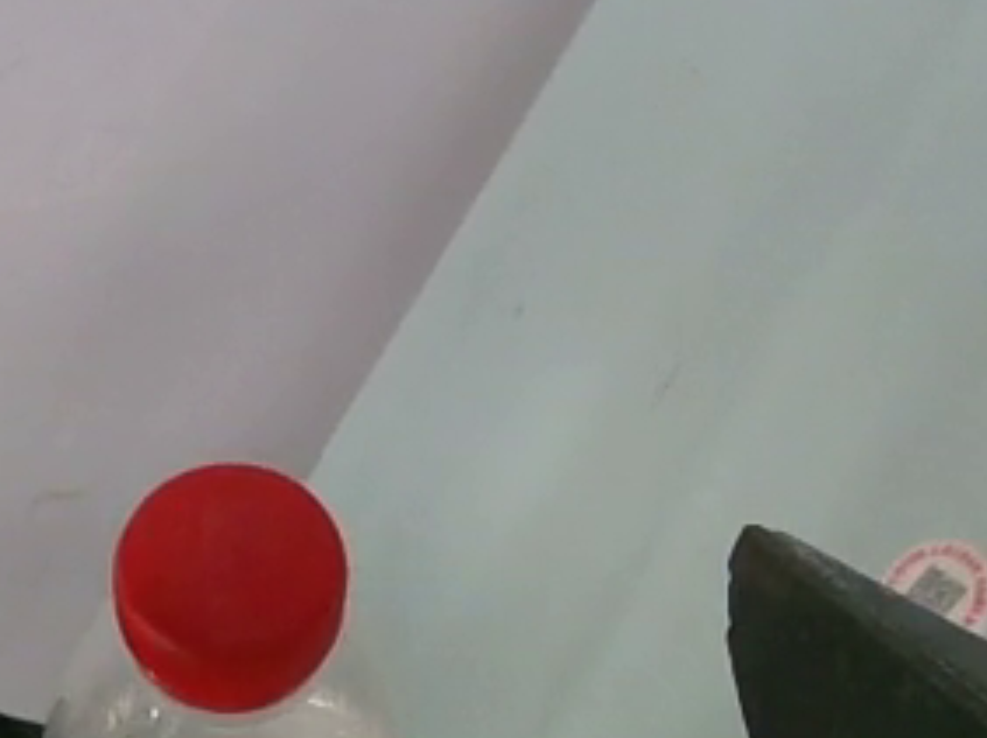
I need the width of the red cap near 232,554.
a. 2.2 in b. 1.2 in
b
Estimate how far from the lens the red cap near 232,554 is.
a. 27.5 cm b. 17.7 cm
b
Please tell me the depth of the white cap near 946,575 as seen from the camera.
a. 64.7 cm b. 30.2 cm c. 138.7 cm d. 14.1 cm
b
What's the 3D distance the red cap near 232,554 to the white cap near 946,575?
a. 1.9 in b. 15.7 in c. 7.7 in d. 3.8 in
c
